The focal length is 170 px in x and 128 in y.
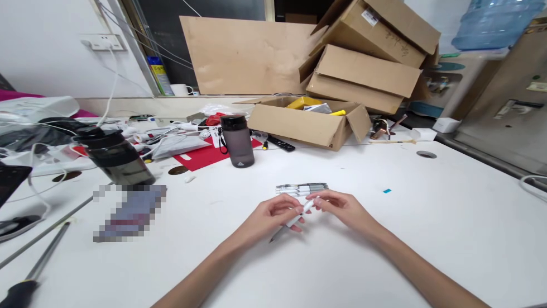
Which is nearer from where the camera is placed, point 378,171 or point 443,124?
point 378,171

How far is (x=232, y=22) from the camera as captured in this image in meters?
0.901

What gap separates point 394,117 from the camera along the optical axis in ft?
3.217

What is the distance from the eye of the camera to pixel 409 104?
970mm

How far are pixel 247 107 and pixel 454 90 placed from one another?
1124 millimetres

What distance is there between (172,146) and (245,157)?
0.295 m

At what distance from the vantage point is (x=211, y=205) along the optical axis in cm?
48.9

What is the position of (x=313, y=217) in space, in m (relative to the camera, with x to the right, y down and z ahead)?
(0.094, 0.189, 0.411)

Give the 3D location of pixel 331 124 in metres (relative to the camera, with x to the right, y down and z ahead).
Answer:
(0.197, -0.132, 0.564)

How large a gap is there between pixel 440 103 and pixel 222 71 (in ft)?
4.202

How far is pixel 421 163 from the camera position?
550mm

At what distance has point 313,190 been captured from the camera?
0.486m

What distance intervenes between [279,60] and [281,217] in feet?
3.666

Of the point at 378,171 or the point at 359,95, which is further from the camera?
the point at 359,95

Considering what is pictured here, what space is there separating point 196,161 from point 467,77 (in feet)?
4.124

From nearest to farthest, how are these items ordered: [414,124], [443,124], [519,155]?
[519,155]
[443,124]
[414,124]

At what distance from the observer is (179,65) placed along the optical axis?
1.095 m

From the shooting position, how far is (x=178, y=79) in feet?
3.791

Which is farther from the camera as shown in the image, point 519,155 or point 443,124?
point 443,124

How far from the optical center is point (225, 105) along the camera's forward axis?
41.16 inches

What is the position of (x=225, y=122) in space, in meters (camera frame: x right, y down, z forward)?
(-0.127, -0.117, 0.498)

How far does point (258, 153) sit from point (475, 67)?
42.15 inches

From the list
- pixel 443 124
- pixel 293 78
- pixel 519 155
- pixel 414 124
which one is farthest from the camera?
pixel 293 78
